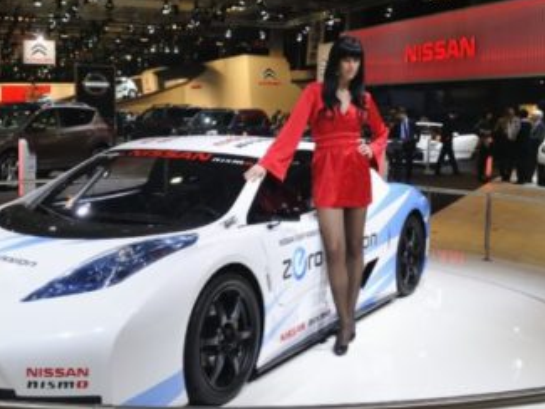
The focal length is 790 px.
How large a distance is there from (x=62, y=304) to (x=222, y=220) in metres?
0.98

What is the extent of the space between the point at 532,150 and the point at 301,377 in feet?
43.1

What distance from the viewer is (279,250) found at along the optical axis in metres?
4.11

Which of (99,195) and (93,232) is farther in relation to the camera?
(99,195)

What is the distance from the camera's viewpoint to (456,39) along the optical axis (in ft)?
76.9

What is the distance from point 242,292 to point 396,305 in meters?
2.23

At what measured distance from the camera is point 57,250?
359 centimetres

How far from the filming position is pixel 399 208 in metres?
5.59

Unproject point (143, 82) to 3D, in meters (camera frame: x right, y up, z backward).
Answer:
(-7.64, 7.19, -46.30)

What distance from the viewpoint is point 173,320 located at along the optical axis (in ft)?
10.6

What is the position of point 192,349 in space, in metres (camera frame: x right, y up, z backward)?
(-0.34, -0.62, -3.35)

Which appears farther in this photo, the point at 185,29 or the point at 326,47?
the point at 185,29

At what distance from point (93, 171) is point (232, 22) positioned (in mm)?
31588

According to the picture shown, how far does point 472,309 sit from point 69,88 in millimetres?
34827

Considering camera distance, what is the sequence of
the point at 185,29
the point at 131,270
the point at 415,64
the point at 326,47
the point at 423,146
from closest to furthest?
the point at 131,270 < the point at 423,146 < the point at 415,64 < the point at 326,47 < the point at 185,29

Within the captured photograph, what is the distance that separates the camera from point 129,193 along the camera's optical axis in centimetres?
475

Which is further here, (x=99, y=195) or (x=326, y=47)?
(x=326, y=47)

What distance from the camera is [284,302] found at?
416cm

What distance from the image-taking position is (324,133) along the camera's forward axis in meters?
4.53

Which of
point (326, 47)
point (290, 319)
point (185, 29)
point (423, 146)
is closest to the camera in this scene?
point (290, 319)

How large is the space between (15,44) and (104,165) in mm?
46646

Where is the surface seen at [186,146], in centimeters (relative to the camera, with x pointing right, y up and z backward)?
(-51, 34, -467)

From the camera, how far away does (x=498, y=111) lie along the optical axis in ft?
74.4
